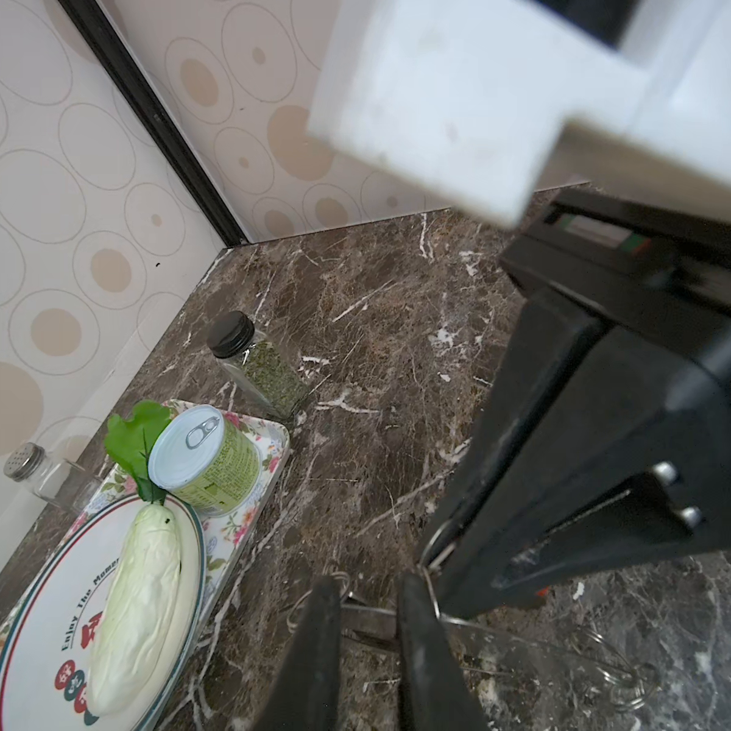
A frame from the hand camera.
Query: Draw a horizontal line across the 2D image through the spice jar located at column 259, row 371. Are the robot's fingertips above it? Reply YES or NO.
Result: NO
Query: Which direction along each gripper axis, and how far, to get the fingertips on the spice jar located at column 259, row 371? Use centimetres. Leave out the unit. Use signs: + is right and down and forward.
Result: -9.8, 8.6, 26.9
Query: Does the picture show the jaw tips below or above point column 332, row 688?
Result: above
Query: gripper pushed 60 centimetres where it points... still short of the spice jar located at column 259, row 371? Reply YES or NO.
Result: NO
